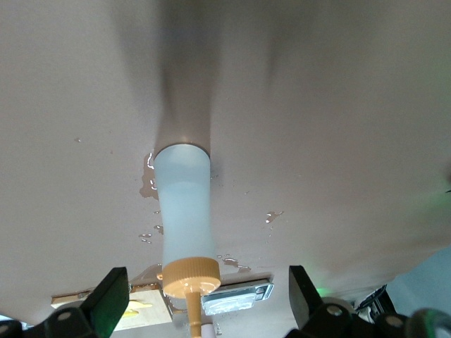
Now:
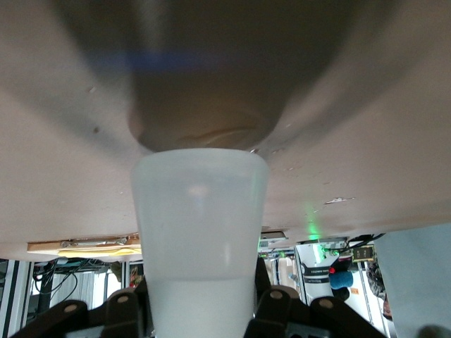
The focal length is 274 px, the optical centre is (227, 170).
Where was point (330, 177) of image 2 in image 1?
[243, 185]
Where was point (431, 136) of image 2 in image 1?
[268, 145]
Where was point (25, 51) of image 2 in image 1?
[93, 118]
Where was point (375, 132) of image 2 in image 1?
[235, 144]
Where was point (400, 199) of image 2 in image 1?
[326, 215]
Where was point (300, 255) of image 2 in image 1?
hidden
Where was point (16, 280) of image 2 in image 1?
out of view
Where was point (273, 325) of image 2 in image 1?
on the gripper
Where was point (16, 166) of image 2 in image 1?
[74, 181]
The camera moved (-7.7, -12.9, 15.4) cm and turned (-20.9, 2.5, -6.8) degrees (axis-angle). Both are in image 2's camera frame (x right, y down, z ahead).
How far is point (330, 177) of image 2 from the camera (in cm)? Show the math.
Match in image 1: (243, 185)
Lens distortion: small
Without the rotation = (243, 185) rotated by (20.9, -2.5, 6.8) degrees = (236, 84)
Shift in x = 236 − 330 = -94 px
Pixels from centre = 236 − 227 = 9 px
Depth = (focal length × move right − pixels from centre × move ahead) ÷ shift = (274 × (-7.7) − 9 × 15.4) ÷ (-94) = (-2109.8 − 138.6) ÷ (-94) = -2248.4 ÷ (-94) = 23.9 cm
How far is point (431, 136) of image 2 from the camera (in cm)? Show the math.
Match in image 1: (268, 145)
Lens distortion: small
Without the rotation = (268, 145) rotated by (20.9, -2.5, 6.8) degrees = (269, 42)
Shift in x = 269 − 431 = -162 px
Pixels from centre = 269 − 227 = 42 px
Depth = (focal length × move right − pixels from centre × move ahead) ÷ shift = (274 × (-7.7) − 42 × 15.4) ÷ (-162) = (-2109.8 − 646.8) ÷ (-162) = -2756.6 ÷ (-162) = 17.0 cm
